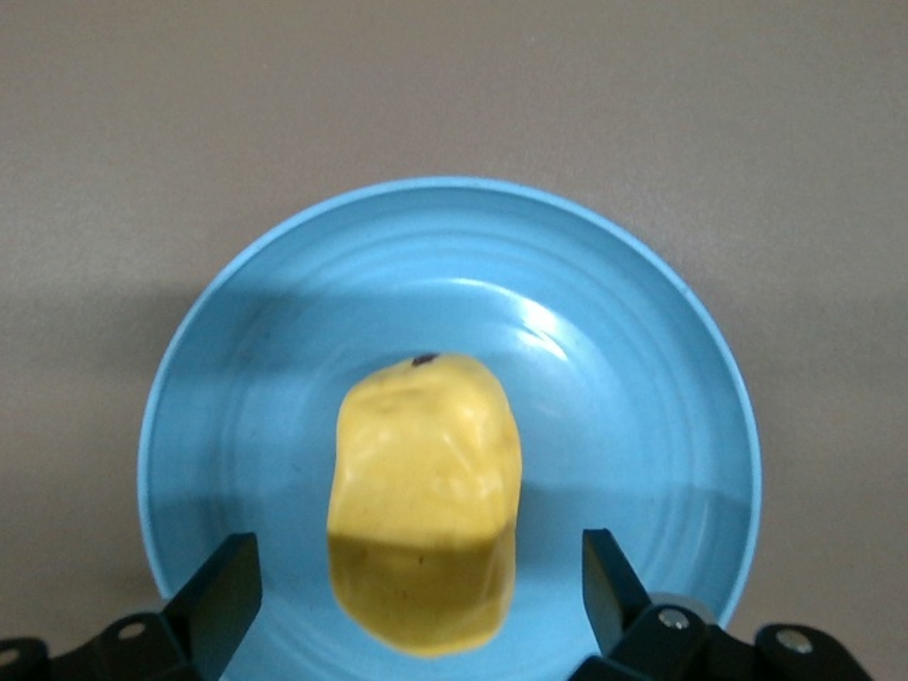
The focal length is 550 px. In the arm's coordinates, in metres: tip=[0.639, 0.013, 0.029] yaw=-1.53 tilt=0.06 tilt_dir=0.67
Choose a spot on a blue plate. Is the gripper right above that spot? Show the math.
Blue plate: at (500, 273)
Spot straight below the gripper: (420, 542)
Offset right in the image: about 0.025 m
Offset up in the image: about 0.081 m
Image right, in the arm's axes = (cos(yaw), sin(yaw)) = (cos(-1.53), sin(-1.53)) = (0.041, -0.999)
Image up, in the arm's axes = (-sin(yaw), cos(yaw)) = (0.999, 0.041)
Move = offset right * image right + offset up * image up = 0.025 * (0.041, -0.999) + 0.081 * (0.999, 0.041) = (0.082, -0.022) m
Goal = tip + move = (0.639, 0.013) + (0.082, -0.022) = (0.721, -0.009) m
Length of the move = sqrt(0.082^2 + (-0.022)^2) = 0.085 m
Lined up (within 0.02 m)? 0.085 >= 0.02, so no
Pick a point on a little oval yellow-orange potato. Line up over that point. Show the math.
Little oval yellow-orange potato: at (427, 468)
Spot straight below the gripper: (420, 542)
Offset right in the image: about 0.003 m
Offset up in the image: about 0.028 m
Image right, in the arm's axes = (cos(yaw), sin(yaw)) = (cos(-1.53), sin(-1.53)) = (0.041, -0.999)
Image up, in the arm's axes = (-sin(yaw), cos(yaw)) = (0.999, 0.041)
Move = offset right * image right + offset up * image up = 0.003 * (0.041, -0.999) + 0.028 * (0.999, 0.041) = (0.028, -0.002) m
Goal = tip + move = (0.639, 0.013) + (0.028, -0.002) = (0.667, 0.011) m
Length of the move = sqrt(0.028^2 + (-0.002)^2) = 0.028 m
Lined up to begin with (within 0.02 m)? 0.028 >= 0.02, so no
